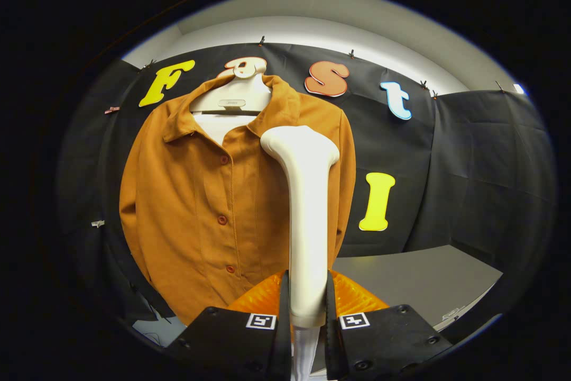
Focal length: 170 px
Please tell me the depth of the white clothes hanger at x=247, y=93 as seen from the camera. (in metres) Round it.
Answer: Depth: 0.23 m.
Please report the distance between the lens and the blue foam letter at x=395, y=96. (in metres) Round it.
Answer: The blue foam letter at x=395, y=96 sits about 0.67 m away.
